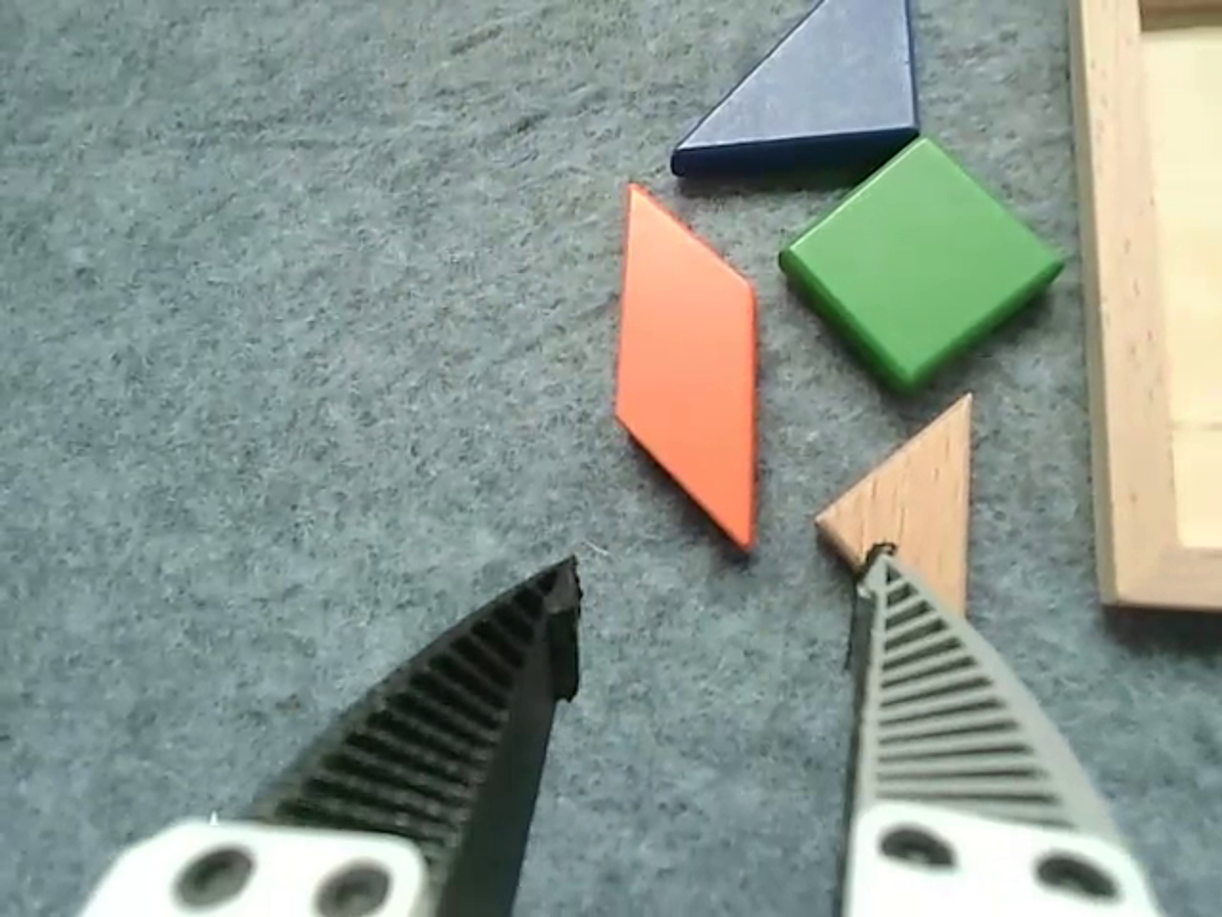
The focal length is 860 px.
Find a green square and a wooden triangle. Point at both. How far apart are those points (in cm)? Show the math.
Green square: pixel (919, 262), depth: about 15.4 cm
Wooden triangle: pixel (909, 505), depth: about 14.6 cm
Difference across the image: about 4.3 cm
Depth difference = 15.4 - 14.6 = 0.8 cm
Total distance = sqrt(difference across the image^2 + depth difference^2) = sqrt(4.3^2 + 0.8^2) = 4.4 cm
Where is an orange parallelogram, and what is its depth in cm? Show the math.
Pixel: (684, 381)
Edge pixels: (619, 367), (755, 367)
Size in pixels = 755 - 619 = 136 px
Actual size: about 2.5 cm
Distance = focal length * actual size / size in pixels = 860 * 2.5 / 136 = 15.8 cm
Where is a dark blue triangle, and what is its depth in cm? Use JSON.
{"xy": [829, 100], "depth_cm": 16.5}
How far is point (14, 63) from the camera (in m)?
0.227
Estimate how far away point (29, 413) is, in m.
0.199
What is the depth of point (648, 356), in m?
0.160
